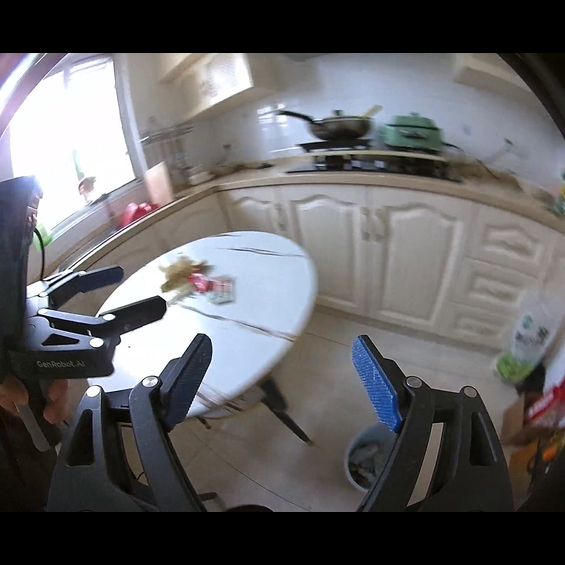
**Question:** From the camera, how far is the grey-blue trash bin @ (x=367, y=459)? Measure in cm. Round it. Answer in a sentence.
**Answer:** The range from the camera to the grey-blue trash bin @ (x=367, y=459) is 54 centimeters.

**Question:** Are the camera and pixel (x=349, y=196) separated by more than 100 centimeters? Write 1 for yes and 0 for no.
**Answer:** 0

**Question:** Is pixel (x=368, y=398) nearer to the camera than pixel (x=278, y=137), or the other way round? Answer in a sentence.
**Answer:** Comparing pixel (x=278, y=137) and pixel (x=368, y=398), the smaller distance from the camera belongs to pixel (x=368, y=398).

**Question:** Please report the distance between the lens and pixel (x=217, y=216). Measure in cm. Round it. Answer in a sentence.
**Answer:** Along the camera's viewing axis, pixel (x=217, y=216) is 114 centimeters out.

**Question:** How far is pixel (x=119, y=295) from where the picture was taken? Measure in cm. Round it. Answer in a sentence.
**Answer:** Pixel (x=119, y=295) has a depth from the camera of 49 centimeters.

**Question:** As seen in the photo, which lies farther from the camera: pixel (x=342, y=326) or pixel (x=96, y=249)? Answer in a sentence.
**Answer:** As for pixel (x=342, y=326) and pixel (x=96, y=249), the farther away is pixel (x=342, y=326).

